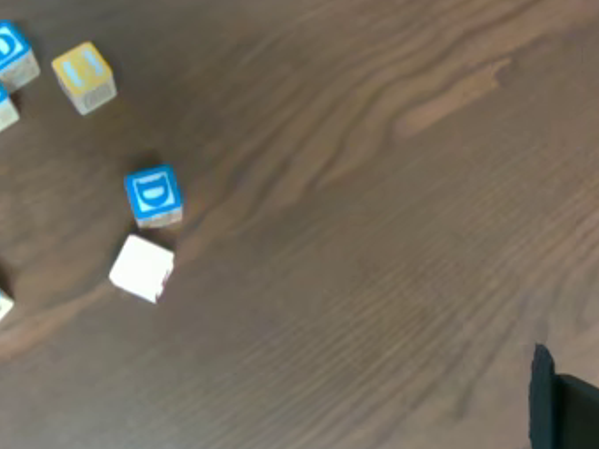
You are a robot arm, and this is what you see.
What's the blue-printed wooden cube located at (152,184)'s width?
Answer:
3.0 centimeters.
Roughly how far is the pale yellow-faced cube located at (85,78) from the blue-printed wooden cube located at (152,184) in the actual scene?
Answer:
9.0 centimeters.
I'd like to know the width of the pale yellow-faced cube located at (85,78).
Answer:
3.4 centimeters.
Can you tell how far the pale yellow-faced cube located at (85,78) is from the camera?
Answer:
39.0 centimeters.
